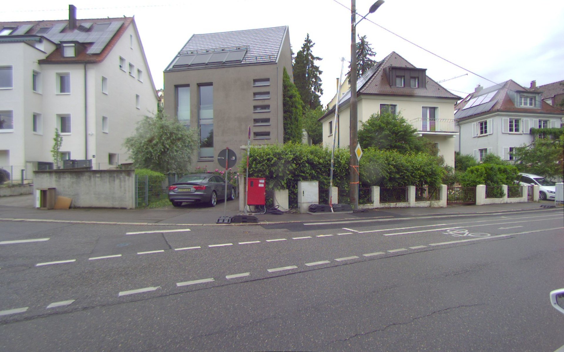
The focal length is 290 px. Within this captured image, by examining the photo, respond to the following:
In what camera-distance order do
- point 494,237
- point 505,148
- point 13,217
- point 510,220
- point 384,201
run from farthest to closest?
point 505,148 > point 384,201 > point 510,220 > point 13,217 > point 494,237

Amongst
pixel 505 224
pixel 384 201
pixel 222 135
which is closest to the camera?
pixel 505 224

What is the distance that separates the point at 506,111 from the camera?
1228 inches

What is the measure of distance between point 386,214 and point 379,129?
30.6 feet

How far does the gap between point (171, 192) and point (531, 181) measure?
85.8ft

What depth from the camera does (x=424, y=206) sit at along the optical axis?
14.4 m

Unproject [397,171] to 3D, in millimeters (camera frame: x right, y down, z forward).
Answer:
(5580, -326, 14267)

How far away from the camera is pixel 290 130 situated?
21.2 m

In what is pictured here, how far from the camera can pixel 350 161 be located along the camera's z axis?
41.0ft

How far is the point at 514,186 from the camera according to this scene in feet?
64.0

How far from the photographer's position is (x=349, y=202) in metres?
12.5

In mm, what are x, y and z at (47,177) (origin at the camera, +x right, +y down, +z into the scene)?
(-9630, -44, 11750)

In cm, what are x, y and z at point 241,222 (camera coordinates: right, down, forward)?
(-129, 130, 874)

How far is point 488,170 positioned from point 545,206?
11.4ft

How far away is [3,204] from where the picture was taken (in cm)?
1167

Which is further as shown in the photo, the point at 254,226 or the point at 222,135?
the point at 222,135

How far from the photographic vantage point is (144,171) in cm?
1265

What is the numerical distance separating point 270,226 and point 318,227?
54.9 inches

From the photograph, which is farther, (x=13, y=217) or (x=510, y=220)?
(x=510, y=220)

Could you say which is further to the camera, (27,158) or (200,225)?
(27,158)

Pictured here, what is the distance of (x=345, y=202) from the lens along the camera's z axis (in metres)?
12.7

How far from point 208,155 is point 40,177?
9020mm

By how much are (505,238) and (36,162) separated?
26.9 meters
